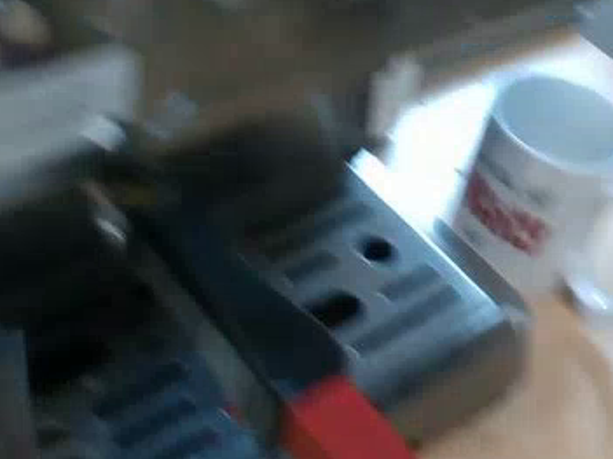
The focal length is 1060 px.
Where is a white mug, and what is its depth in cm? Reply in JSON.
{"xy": [549, 163], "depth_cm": 52.4}
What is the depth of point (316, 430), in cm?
25.7
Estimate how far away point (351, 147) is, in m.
0.554
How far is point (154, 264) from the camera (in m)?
0.289
